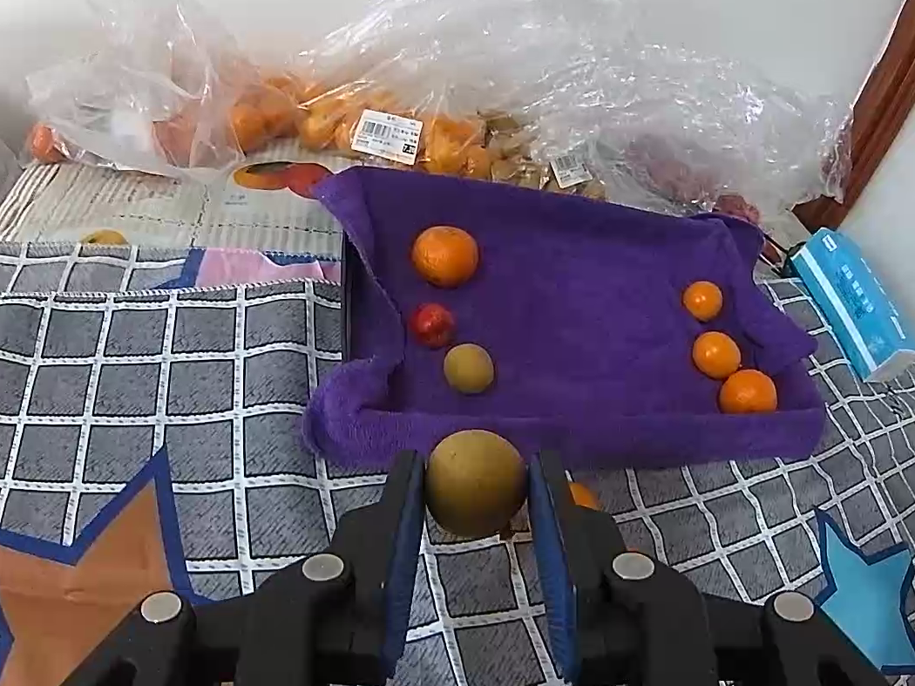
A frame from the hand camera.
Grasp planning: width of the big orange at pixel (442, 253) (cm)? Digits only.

4.2

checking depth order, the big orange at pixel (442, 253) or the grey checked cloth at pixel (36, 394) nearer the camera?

grey checked cloth

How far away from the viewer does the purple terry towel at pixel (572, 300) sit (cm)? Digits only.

37.3

